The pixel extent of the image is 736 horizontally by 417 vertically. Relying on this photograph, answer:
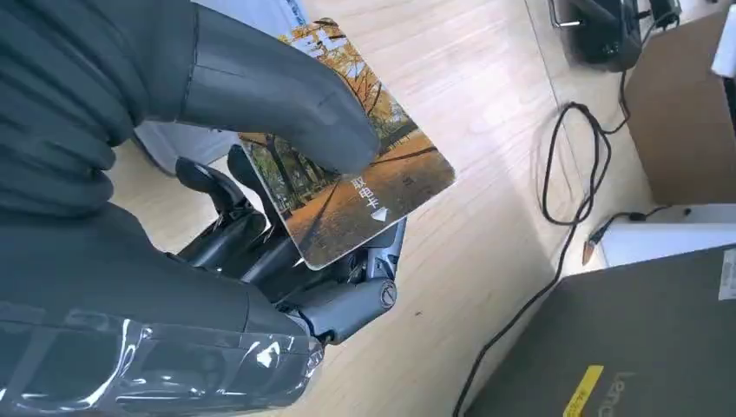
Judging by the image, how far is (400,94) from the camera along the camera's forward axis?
0.31 metres

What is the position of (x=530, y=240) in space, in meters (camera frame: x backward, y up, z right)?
(-0.436, -0.034, 0.189)

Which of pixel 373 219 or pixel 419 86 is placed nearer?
pixel 373 219

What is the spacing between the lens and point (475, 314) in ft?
1.23

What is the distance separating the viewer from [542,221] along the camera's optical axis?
1.477ft

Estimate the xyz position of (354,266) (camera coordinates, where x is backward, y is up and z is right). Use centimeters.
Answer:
(-13.6, -2.0, -0.5)

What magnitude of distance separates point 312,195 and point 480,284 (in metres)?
0.30

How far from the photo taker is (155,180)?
0.673ft

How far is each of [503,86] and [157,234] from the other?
1.186 ft

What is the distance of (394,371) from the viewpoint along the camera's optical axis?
0.31 metres

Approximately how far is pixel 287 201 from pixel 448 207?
24.9 centimetres

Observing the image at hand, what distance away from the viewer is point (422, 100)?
33.0cm

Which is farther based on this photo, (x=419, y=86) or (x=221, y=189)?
(x=419, y=86)

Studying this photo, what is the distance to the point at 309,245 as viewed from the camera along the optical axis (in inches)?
4.78

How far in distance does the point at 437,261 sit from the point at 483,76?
19.7cm

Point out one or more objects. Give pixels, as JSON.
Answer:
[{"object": "card", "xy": [355, 188]}]

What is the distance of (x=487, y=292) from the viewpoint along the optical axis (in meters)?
0.39

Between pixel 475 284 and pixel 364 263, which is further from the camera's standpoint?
pixel 475 284
